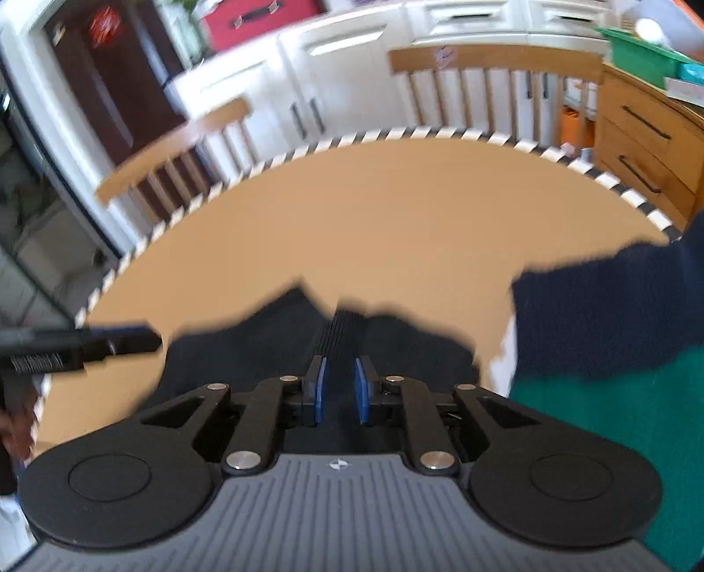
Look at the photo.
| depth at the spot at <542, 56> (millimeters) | 385 |
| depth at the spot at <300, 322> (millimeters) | 297 |
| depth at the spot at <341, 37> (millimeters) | 798 |
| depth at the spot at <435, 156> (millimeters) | 438 |
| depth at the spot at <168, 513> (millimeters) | 40 |
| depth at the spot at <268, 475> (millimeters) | 55 |
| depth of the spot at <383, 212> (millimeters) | 380 |
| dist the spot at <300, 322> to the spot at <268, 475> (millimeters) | 244 |
